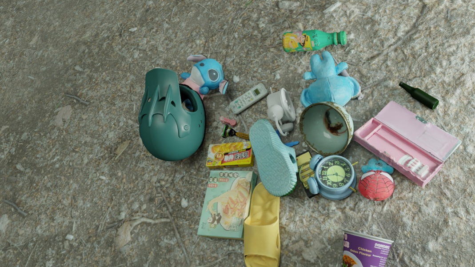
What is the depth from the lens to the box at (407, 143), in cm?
111.1
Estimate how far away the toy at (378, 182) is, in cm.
107.5
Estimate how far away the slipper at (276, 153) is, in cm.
118.5
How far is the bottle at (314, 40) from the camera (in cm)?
135.0
